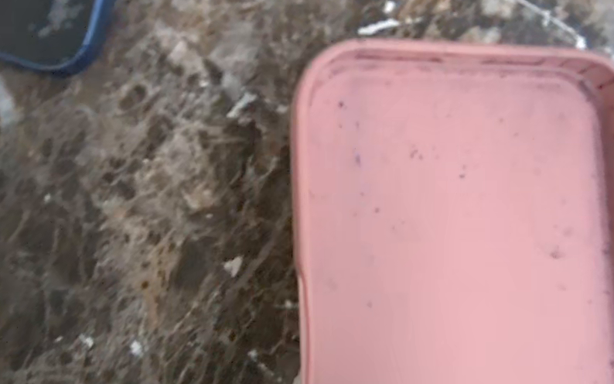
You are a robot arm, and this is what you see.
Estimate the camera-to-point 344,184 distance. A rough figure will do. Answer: 105 millimeters
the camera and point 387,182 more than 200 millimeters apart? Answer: No
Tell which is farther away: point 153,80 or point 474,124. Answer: Point 153,80
